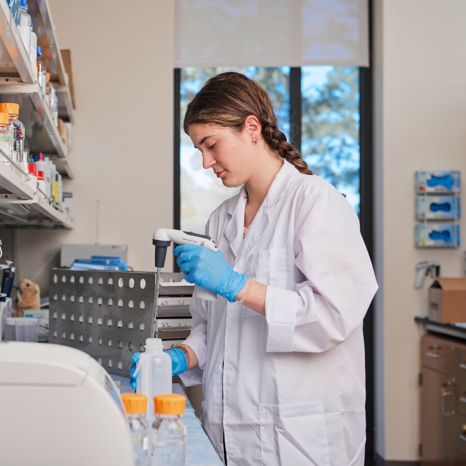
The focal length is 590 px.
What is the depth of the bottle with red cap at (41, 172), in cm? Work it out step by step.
Endpoints: (41, 153), (47, 196)
Physical span ≈ 17.1 cm
Span in the image = √((47 − 41)² + (196 − 153)²) = 43 px
Depth = focal length × physical span / span in the image = 590 × 17.1 / 43 = 234.6 cm
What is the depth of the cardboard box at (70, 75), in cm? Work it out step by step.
Endpoints: (62, 49), (75, 109)
Physical span ≈ 35.4 cm
Span in the image = √((75 − 62)² + (109 − 49)²) = 61 px
Depth = focal length × physical span / span in the image = 590 × 35.4 / 61 = 342.4 cm
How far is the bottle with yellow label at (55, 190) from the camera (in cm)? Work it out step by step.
Endpoints: (56, 173), (55, 203)
Physical span ≈ 13.3 cm
Span in the image = √((56 − 55)² + (203 − 173)²) = 30 px
Depth = focal length × physical span / span in the image = 590 × 13.3 / 30 = 261.6 cm
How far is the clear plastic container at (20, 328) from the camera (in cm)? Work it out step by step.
Endpoints: (3, 329), (38, 329)
Physical span ≈ 12.6 cm
Span in the image = 38 − 3 = 35 px
Depth = focal length × physical span / span in the image = 590 × 12.6 / 35 = 212.4 cm
